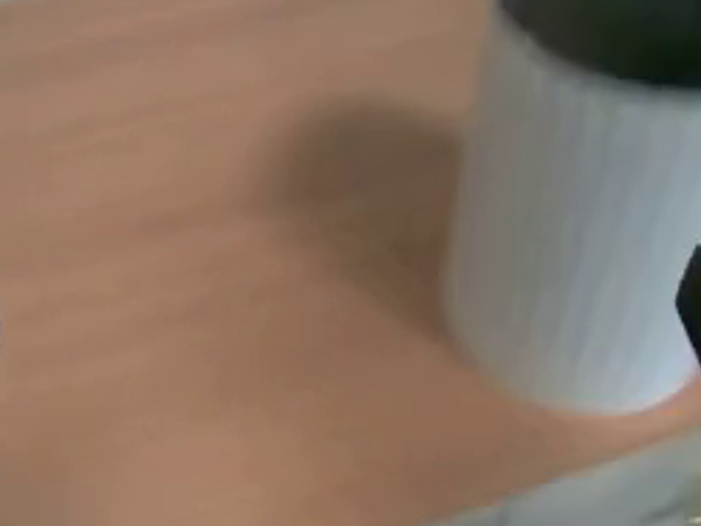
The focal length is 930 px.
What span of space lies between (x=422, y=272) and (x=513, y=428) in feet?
0.40

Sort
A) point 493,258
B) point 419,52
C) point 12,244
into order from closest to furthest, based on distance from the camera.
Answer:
point 493,258
point 12,244
point 419,52

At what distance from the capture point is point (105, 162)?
2.127 ft

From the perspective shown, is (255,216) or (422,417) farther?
(255,216)

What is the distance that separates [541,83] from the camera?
397mm

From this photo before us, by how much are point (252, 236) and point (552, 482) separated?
0.801 ft

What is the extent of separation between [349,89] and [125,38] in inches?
7.83

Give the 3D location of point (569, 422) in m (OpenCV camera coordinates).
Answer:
(0.117, 0.086, 0.501)

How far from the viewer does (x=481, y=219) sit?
47.8cm

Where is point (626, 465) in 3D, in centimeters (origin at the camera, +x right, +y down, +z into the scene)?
(14.9, 11.0, 50.6)

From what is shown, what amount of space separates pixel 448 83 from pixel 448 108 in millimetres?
35

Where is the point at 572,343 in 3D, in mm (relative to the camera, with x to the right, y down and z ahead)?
(111, 41, 472)

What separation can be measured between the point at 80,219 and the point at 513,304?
295 millimetres

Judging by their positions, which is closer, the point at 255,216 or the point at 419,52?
the point at 255,216

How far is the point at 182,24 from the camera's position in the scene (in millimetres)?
780

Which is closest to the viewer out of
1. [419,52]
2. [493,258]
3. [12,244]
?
[493,258]

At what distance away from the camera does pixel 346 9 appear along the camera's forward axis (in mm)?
800

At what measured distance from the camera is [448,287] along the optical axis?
545 millimetres

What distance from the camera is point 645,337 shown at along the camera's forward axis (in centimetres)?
46.1

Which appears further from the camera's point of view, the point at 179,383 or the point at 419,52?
the point at 419,52

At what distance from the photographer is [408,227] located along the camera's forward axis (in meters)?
0.61

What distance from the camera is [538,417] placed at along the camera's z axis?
1.647 feet

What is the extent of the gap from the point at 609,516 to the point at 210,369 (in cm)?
29.1
